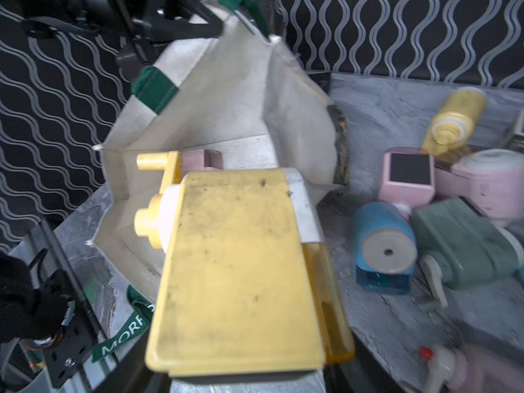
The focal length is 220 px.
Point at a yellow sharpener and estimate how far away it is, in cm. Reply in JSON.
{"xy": [249, 314], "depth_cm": 6.5}
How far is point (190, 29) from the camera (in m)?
0.225
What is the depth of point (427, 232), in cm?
25.3
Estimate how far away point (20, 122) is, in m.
0.468
